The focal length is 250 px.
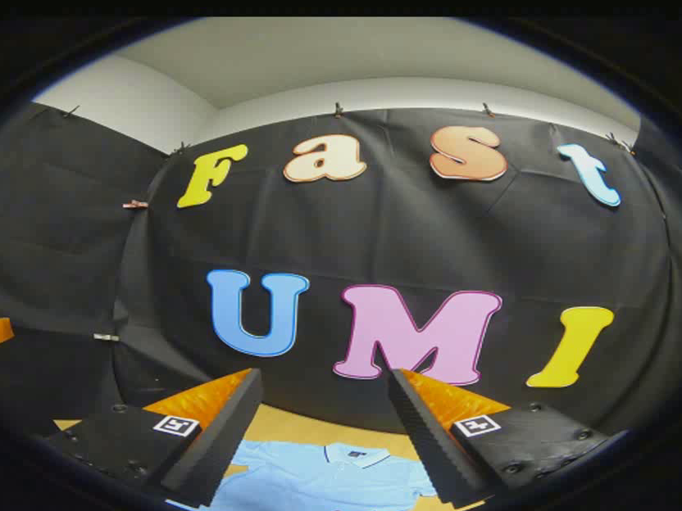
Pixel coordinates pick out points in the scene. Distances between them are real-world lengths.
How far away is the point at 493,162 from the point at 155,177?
3.552 feet

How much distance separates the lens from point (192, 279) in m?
0.678

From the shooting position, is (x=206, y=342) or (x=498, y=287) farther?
(x=206, y=342)

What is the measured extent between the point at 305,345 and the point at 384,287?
259 mm

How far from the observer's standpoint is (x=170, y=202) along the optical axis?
2.253 ft

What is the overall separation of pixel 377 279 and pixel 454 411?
0.465 metres

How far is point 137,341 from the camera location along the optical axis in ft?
1.925

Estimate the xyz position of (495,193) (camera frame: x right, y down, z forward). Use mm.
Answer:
(361, -176, 471)

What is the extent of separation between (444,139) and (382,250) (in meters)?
0.371

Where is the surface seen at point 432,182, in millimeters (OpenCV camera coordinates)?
(213, -198, 524)

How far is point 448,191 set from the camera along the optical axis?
511 mm

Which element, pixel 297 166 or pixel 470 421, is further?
pixel 297 166

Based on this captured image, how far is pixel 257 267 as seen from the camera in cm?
62.5

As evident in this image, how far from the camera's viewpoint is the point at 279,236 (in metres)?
0.613

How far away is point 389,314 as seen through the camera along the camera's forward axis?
523 millimetres

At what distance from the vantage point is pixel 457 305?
0.483 meters

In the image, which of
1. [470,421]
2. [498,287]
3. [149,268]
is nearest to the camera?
[470,421]
